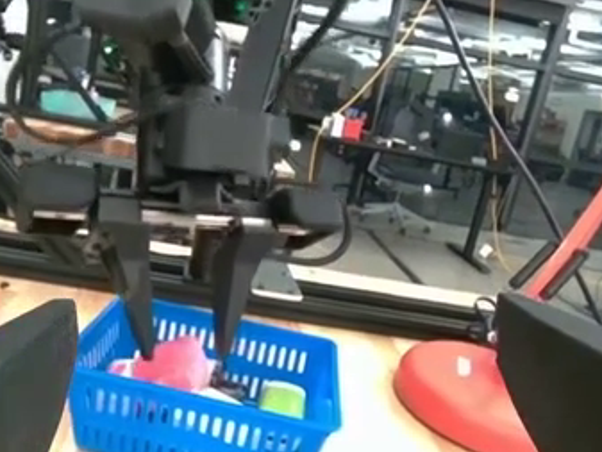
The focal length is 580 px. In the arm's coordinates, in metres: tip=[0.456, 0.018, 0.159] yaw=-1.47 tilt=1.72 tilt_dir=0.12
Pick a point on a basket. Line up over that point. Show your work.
Basket: at (242, 447)
Where the gripper would land: below the picture
Error right in the picture ~ 0.009 m
Error up in the picture ~ 0.170 m
Picture right, in the arm's axes = (cos(yaw), sin(yaw)) = (cos(-1.47), sin(-1.47)) = (0.101, -0.995)
Picture up, in the arm's axes = (-sin(yaw), cos(yaw)) = (0.995, 0.101)
Move = error right * picture right + error up * picture up = 0.009 * (0.101, -0.995) + 0.170 * (0.995, 0.101) = (0.170, 0.008) m
New position = tip + move = (0.456, 0.018) + (0.170, 0.008) = (0.626, 0.026) m
Distance to move = sqrt(0.170**2 + 0.008**2) = 0.170 m
Lined up before moving (within 0.02 m)? 0.170 >= 0.02, so no
